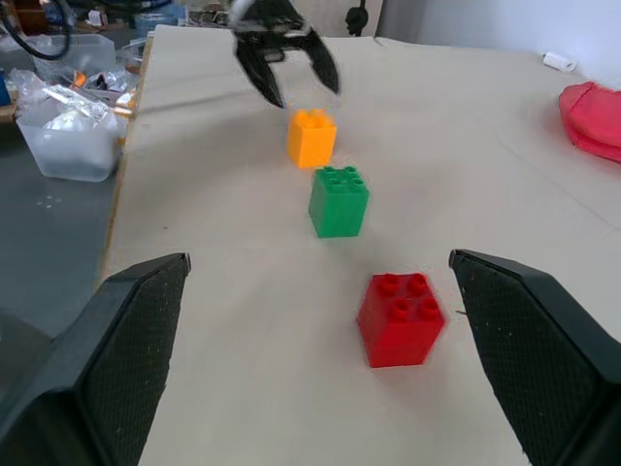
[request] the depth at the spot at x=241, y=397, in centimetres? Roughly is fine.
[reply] That's 18 centimetres.
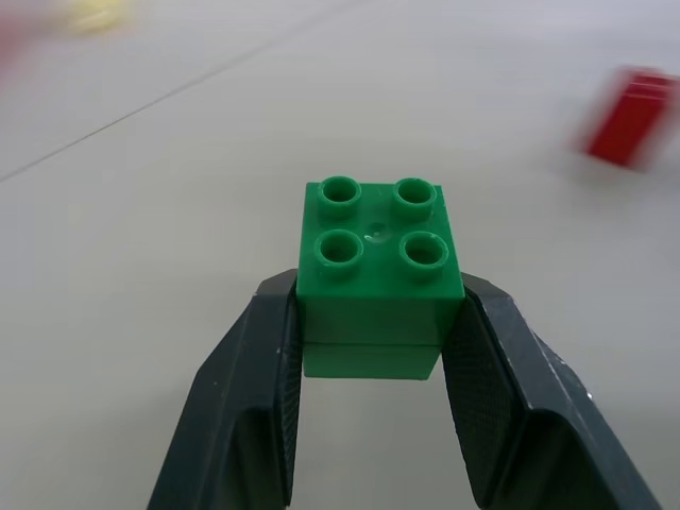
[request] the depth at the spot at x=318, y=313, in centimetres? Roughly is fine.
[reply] That's 8 centimetres.
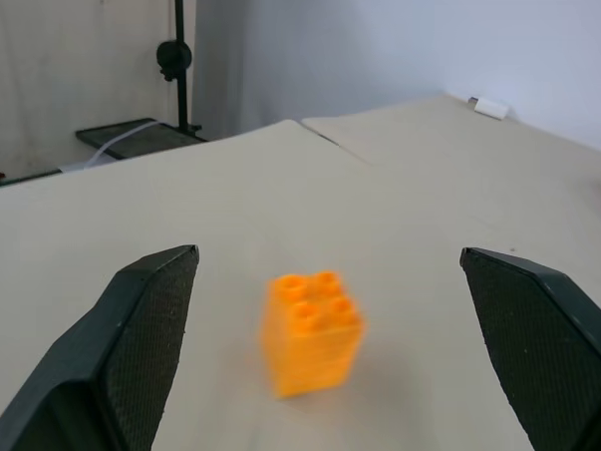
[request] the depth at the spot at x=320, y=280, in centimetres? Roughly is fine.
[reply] That's 16 centimetres.
